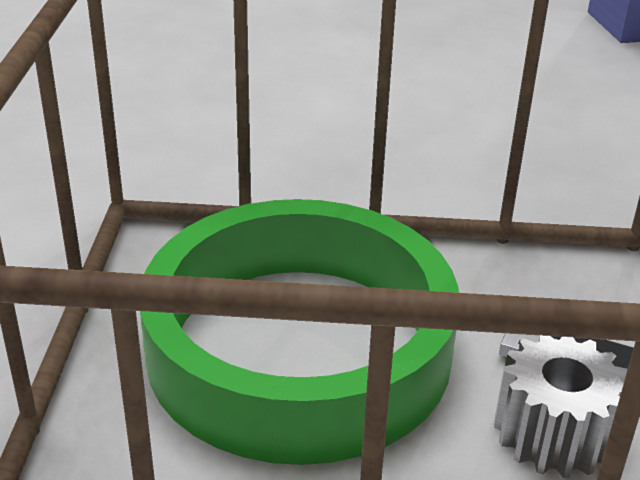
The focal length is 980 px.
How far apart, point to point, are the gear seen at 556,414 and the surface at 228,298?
Approx. 118mm
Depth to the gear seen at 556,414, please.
Approx. 251mm
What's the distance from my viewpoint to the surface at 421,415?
Approx. 275mm
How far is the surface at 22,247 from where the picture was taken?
Approx. 340mm
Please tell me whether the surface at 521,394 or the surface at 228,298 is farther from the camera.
The surface at 521,394
